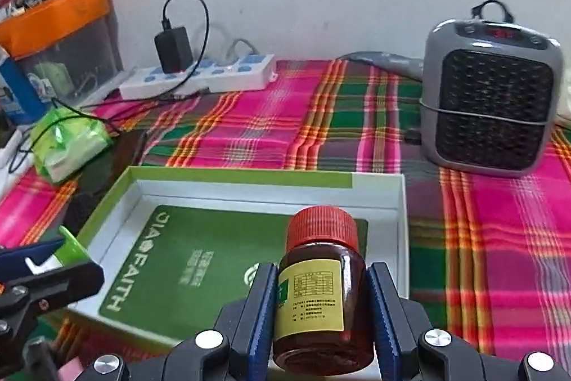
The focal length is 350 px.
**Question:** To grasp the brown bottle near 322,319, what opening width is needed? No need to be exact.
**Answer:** 3 cm

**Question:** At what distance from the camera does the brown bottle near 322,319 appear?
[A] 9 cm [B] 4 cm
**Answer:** [A]

